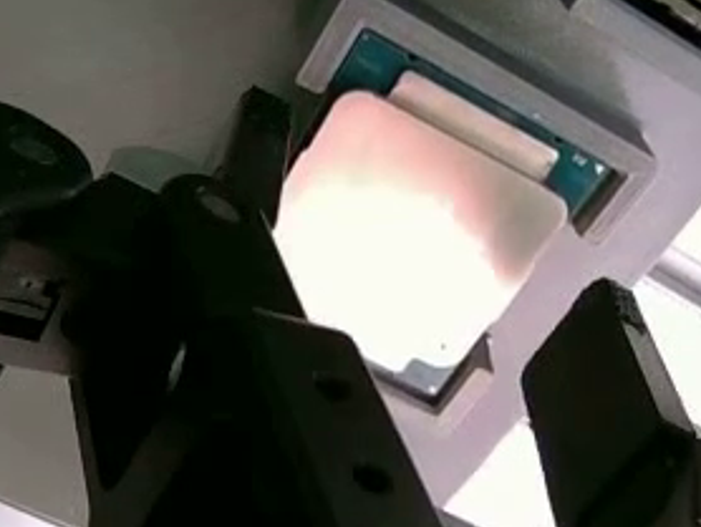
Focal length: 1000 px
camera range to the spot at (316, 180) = 158 millimetres
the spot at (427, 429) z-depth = 201 millimetres
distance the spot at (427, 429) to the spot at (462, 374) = 24 millimetres
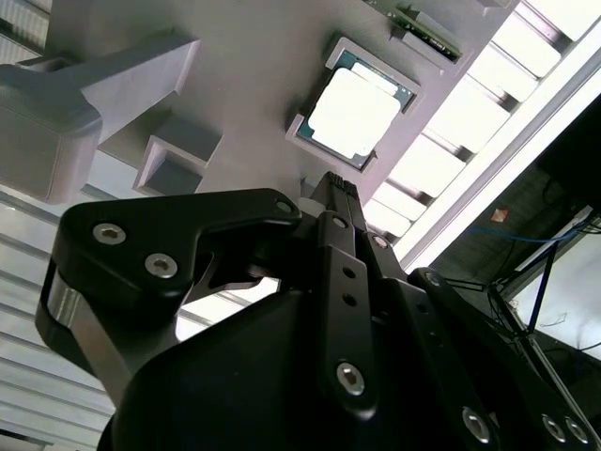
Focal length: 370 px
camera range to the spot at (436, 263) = 1379 millimetres
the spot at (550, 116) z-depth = 234 millimetres
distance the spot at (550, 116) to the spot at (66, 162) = 265 millimetres
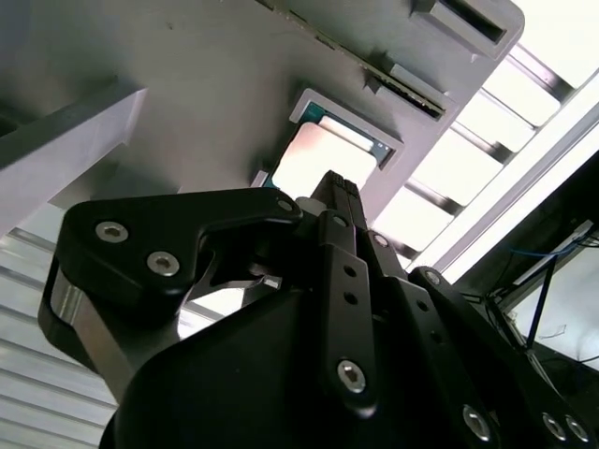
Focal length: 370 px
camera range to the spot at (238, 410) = 58 millimetres
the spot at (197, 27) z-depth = 166 millimetres
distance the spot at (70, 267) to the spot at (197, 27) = 134 millimetres
